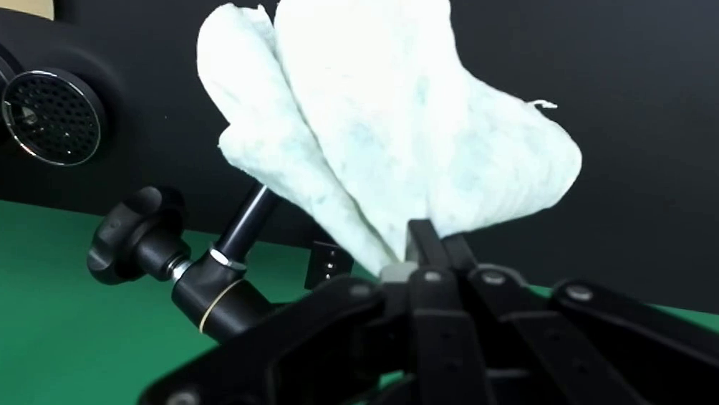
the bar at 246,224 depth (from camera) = 13 in.
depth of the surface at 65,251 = 33 in.
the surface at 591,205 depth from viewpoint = 20 in.
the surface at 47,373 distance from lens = 27 in.
